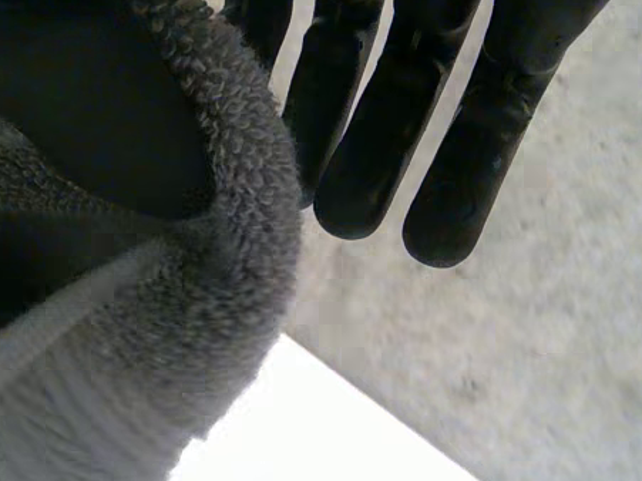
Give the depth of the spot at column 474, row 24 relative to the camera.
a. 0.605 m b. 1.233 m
a

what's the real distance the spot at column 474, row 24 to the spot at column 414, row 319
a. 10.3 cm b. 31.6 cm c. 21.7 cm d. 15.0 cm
b

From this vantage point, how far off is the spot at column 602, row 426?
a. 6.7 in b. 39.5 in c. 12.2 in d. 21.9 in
d

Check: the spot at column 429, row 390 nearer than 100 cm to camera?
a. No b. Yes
b

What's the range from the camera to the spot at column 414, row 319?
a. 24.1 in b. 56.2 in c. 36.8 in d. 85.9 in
a

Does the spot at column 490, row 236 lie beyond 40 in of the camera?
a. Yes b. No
b

